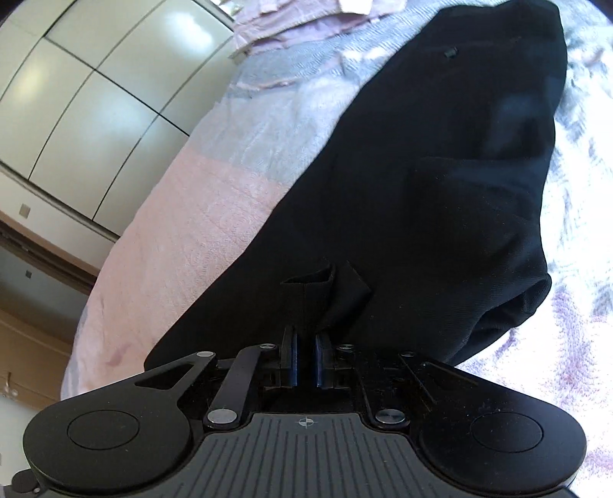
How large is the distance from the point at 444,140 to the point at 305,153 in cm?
19.3

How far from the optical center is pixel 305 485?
1.55 inches

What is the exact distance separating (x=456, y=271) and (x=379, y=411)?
0.090 meters

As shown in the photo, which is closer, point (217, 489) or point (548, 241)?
point (217, 489)

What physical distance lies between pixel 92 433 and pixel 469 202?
17.6 cm

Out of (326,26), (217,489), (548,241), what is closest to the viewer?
(217,489)

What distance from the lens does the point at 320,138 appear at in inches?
12.68

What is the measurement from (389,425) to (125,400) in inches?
2.63

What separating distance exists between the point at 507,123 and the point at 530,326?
0.132 metres

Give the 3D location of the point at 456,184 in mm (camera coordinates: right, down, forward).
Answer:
(81, -45, 139)

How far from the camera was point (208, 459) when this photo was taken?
43 millimetres

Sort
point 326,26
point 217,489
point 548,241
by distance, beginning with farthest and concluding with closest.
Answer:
point 326,26
point 548,241
point 217,489

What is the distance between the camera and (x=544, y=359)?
4.00 inches

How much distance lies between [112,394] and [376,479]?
2.72 inches

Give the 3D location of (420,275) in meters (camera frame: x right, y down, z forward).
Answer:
(0.057, 0.005, 0.139)

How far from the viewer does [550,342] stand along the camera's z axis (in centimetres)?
10.3

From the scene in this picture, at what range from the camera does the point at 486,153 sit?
144 millimetres

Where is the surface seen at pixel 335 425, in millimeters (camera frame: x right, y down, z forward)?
(5, 35, 56)

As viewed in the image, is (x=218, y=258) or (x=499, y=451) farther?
(x=218, y=258)

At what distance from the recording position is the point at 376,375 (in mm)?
79

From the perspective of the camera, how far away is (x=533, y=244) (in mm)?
109

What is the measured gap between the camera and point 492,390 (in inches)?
2.40
